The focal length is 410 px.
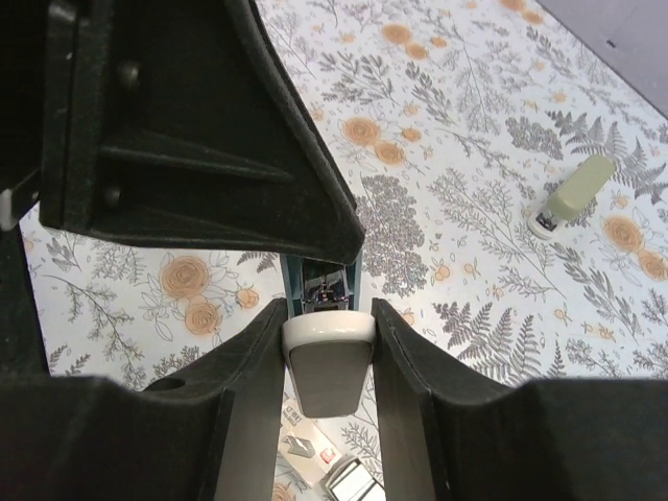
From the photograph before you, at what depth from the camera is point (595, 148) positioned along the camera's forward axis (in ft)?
1.522

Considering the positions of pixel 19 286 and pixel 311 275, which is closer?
pixel 311 275

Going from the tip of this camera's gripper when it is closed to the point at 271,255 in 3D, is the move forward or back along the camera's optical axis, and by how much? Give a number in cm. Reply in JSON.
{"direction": "forward", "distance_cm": 21.4}

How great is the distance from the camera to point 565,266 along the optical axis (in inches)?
15.21

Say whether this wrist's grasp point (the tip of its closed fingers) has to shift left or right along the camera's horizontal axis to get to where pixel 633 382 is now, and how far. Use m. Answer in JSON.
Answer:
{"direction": "right", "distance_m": 0.026}

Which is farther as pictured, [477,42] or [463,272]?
[477,42]

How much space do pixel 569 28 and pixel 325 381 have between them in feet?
2.266

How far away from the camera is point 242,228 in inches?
4.75

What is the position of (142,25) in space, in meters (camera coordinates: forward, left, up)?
(0.086, 0.041, 0.049)

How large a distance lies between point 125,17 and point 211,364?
7.1 centimetres

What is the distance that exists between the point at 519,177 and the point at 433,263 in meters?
0.149

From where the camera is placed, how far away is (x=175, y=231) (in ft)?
0.362

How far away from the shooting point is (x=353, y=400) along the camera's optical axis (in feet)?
0.451

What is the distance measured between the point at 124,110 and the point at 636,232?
479mm

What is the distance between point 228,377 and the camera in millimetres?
78

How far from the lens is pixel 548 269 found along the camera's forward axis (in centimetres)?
38.3

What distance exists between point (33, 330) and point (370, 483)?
0.919ft

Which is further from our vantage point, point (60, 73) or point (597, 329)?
point (597, 329)

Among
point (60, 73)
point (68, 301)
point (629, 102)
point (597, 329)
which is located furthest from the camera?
point (629, 102)

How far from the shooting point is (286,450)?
0.910 ft

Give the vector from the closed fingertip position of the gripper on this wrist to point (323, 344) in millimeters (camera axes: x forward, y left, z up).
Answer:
(-34, 2, -6)

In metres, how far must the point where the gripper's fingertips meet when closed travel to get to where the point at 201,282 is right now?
0.226

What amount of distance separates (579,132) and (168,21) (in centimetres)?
51.2

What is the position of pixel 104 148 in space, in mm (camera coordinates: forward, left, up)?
(88, 50, 23)

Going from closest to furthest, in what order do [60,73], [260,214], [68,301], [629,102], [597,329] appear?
[60,73] < [260,214] < [68,301] < [597,329] < [629,102]

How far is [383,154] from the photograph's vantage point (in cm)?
42.9

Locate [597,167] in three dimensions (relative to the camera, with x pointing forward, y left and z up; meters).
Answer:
(0.393, -0.255, 0.085)
